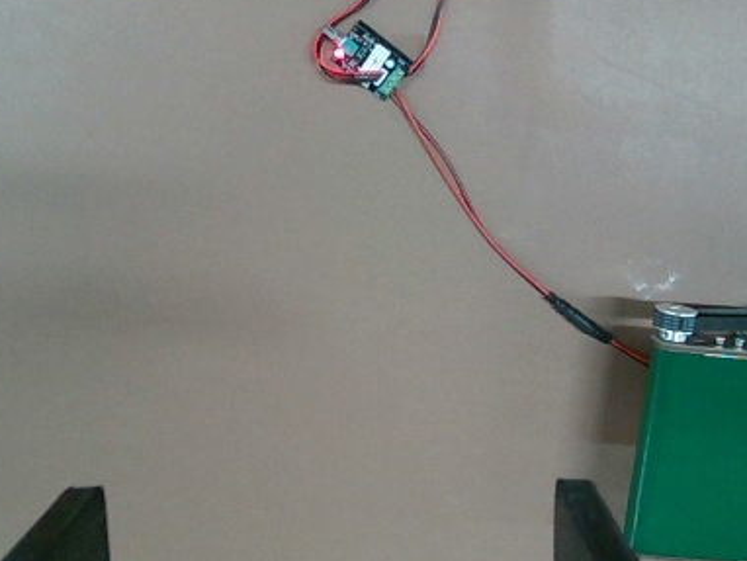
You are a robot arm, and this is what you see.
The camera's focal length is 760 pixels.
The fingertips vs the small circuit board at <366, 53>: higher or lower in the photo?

Lower.

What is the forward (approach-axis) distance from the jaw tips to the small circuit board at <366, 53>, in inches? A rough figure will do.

~15 in.

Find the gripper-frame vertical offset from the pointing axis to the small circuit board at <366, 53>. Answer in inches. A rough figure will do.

6 in up.

